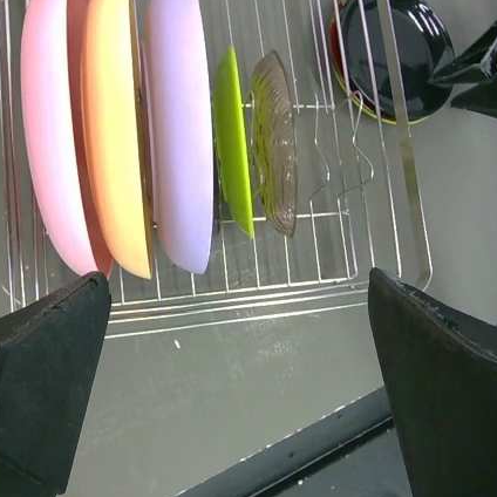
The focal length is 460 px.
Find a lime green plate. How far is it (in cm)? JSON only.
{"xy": [229, 103], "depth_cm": 30.4}
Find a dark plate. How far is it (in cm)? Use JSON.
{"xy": [423, 42], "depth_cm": 51.3}
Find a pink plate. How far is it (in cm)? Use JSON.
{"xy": [56, 11], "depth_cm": 21.6}
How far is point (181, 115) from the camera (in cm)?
23.0
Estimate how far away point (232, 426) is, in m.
0.410
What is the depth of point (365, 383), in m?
0.455
